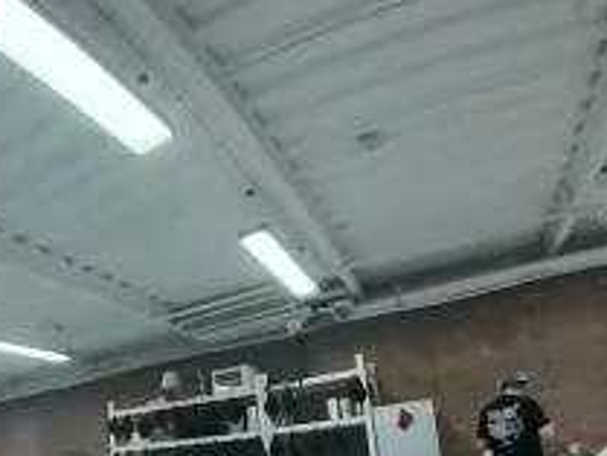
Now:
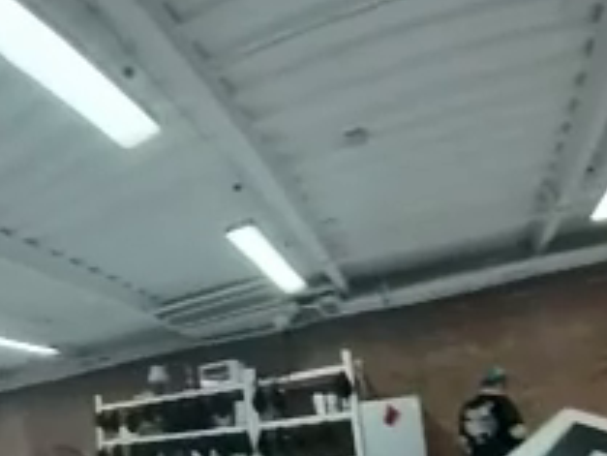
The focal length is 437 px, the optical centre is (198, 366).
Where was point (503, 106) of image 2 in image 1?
[516, 107]
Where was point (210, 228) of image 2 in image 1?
[223, 233]
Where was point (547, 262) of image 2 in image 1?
[561, 264]
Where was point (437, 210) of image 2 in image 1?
[450, 213]
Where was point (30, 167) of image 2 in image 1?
[43, 174]
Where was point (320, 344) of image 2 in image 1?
[333, 348]
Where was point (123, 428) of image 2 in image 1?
[135, 434]
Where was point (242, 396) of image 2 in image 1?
[254, 401]
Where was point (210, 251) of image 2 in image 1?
[223, 256]
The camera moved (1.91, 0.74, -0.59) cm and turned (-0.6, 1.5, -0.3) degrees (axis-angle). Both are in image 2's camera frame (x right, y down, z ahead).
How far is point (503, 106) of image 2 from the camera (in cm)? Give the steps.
Match in image 1: (516, 107)
Lens distortion: too large to triangulate
Depth by eye ≈ 201.6 cm
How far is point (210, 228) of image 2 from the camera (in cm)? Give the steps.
Match in image 1: (223, 233)
Lens distortion: small
Without the rotation = (223, 233) rotated by (0.6, -1.5, 0.3) degrees = (212, 228)
Disparity in x = 212 − 210 = 2 px, too small to triangulate
Depth by eye ≈ 333.7 cm
